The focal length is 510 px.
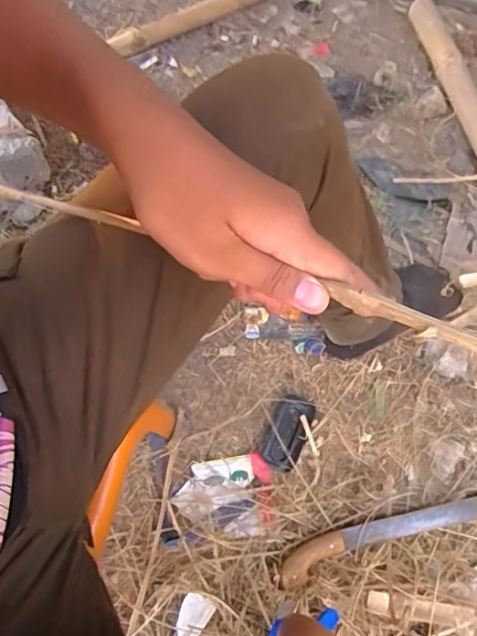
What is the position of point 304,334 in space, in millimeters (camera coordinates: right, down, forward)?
(104, 29, 802)

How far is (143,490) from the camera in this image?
0.699 meters

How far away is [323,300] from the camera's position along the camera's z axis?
0.279 meters

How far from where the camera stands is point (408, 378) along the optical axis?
77.7 cm

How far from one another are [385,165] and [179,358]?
0.656 m

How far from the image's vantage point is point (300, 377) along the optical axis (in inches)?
30.43

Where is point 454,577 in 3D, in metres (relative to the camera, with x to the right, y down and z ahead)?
(0.286, 0.343, 0.642)

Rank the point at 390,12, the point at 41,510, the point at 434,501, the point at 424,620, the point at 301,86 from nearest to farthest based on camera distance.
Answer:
1. the point at 41,510
2. the point at 301,86
3. the point at 424,620
4. the point at 434,501
5. the point at 390,12

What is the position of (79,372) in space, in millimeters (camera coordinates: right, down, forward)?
(-125, 44, 399)

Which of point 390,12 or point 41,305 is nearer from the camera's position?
point 41,305

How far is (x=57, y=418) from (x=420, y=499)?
1.769ft

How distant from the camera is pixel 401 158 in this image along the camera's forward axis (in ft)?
3.120

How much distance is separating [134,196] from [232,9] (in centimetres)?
100.9

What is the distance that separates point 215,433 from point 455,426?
35.9 cm

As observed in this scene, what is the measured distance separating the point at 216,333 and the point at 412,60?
687 mm

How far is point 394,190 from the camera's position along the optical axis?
913mm

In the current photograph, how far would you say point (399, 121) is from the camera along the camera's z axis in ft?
3.204

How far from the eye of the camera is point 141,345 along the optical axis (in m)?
0.412

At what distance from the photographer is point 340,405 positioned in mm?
764

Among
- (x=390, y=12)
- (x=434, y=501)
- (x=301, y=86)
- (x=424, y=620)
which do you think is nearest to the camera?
(x=301, y=86)

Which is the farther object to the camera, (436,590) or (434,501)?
(434,501)

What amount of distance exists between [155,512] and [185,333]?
37.7cm
